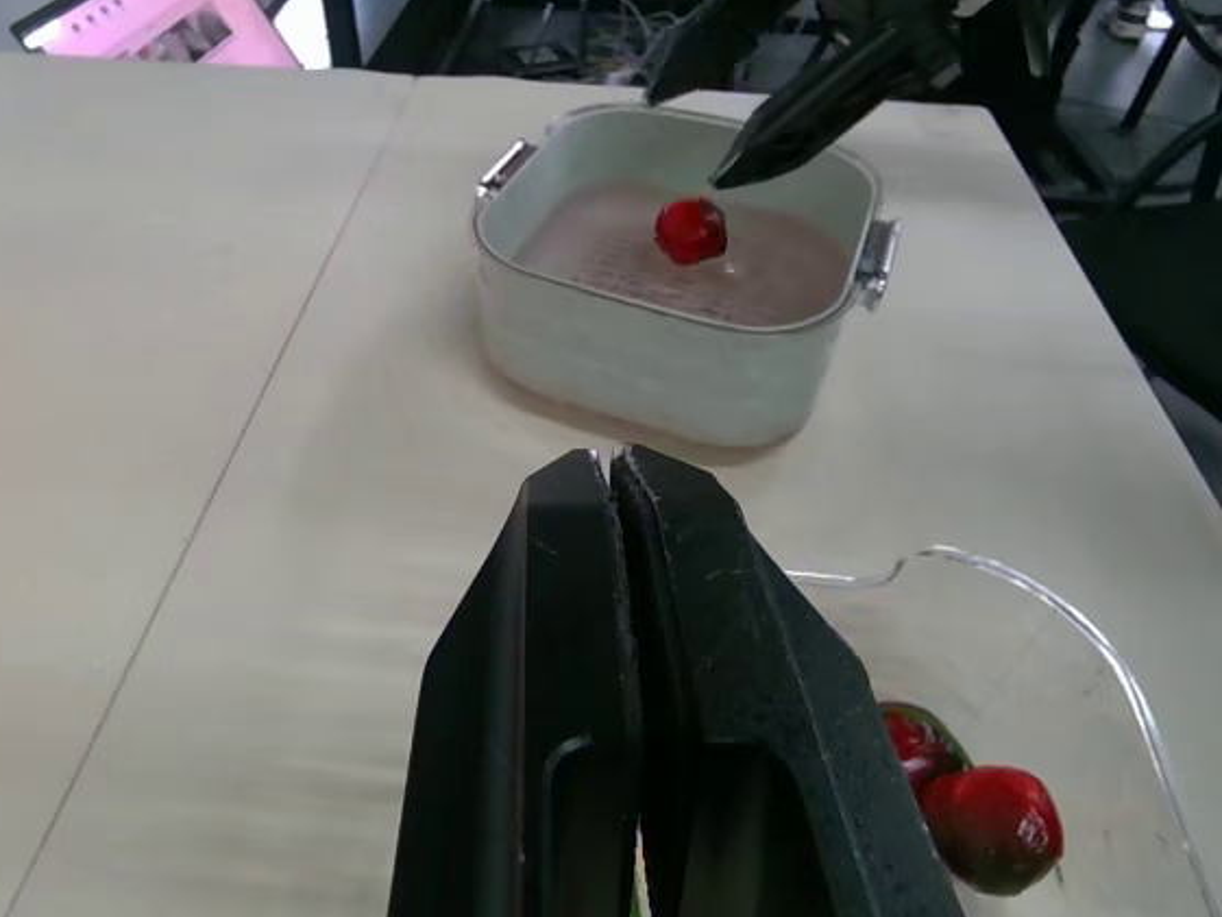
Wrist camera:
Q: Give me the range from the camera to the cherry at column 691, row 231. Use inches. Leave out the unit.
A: 14.5
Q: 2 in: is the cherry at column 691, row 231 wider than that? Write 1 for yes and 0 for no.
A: 0
